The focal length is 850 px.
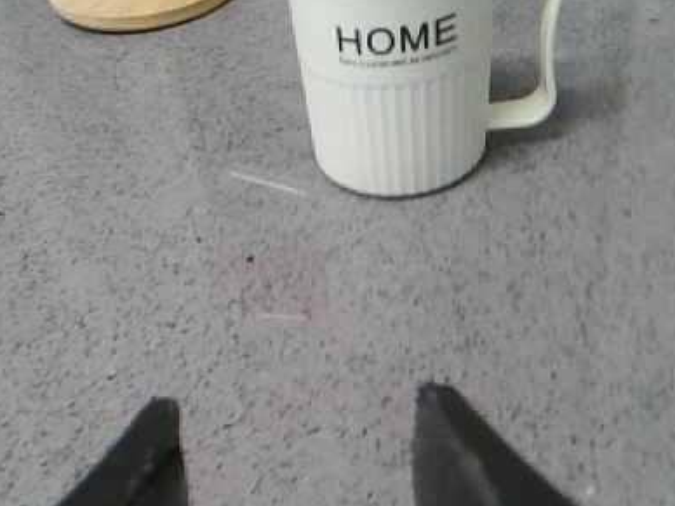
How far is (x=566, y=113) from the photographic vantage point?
40.0 centimetres

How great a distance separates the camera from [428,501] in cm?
10.4

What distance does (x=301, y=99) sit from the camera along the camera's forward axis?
17.06 inches

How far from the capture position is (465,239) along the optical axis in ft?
1.11

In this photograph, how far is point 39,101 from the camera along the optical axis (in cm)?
45.8

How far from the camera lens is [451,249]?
13.15 inches

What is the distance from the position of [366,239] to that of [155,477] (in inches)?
10.14

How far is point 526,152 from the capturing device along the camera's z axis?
37.9cm

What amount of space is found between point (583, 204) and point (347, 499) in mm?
163

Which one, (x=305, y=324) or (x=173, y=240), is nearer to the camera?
(x=305, y=324)

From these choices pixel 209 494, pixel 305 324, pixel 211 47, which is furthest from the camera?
pixel 211 47

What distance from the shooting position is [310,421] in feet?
0.91

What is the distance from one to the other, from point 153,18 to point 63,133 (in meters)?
0.12

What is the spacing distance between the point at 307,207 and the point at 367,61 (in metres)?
0.07

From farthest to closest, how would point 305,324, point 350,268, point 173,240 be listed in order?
point 173,240, point 350,268, point 305,324

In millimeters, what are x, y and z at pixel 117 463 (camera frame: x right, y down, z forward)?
(-24, 23, 93)

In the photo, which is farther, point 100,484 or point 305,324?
point 305,324

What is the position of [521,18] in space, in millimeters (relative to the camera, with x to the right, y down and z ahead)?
(101, -130, 478)

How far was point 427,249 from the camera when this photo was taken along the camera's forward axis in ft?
1.10

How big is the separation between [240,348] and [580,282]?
0.12m

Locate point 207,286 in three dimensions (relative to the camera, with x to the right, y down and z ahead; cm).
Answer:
(-5.0, 1.3, 33.0)

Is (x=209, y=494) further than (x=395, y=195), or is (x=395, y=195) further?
(x=395, y=195)

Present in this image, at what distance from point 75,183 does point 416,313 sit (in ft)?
0.59
